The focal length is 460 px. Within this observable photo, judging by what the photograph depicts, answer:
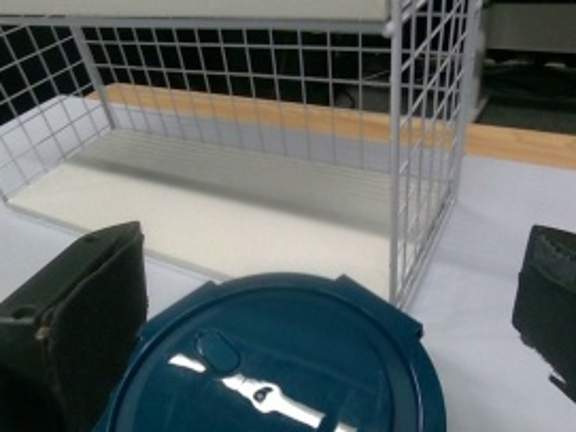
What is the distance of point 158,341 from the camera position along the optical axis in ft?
0.730

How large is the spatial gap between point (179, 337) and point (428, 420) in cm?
11.8

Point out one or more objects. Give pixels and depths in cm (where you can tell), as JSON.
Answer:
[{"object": "dark teal lid", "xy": [270, 392], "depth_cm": 19.3}, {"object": "white two-level wire rack", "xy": [260, 101]}]

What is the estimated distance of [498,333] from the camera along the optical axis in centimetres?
28.0

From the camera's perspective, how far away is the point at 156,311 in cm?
33.1

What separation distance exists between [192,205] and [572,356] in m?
0.356

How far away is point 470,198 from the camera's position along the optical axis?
0.387m

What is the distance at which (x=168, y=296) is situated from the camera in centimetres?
34.1

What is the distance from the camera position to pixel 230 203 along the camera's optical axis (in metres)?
0.400

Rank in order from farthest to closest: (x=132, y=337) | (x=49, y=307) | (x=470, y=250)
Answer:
(x=470, y=250), (x=132, y=337), (x=49, y=307)

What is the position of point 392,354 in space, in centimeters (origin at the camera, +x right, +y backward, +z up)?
(4.6, -20.3, -6.1)

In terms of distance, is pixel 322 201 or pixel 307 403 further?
pixel 322 201

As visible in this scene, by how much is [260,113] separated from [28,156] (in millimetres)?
283

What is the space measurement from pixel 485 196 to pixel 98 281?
1.210 feet

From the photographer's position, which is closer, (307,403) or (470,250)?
(307,403)

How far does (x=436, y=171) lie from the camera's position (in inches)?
16.48

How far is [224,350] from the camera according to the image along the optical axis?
0.213 meters

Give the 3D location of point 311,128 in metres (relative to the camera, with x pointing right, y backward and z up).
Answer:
(0.025, -0.507, 0.095)
